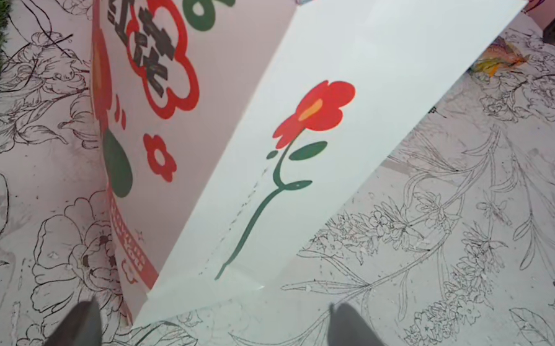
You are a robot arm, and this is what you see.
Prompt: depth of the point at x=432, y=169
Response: 49.9 cm or so.

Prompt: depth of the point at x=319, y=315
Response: 36.8 cm or so.

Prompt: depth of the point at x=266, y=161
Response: 18.6 cm or so.

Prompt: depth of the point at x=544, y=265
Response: 49.2 cm or so.

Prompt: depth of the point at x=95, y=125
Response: 36.0 cm or so.

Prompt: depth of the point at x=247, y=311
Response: 34.5 cm or so.

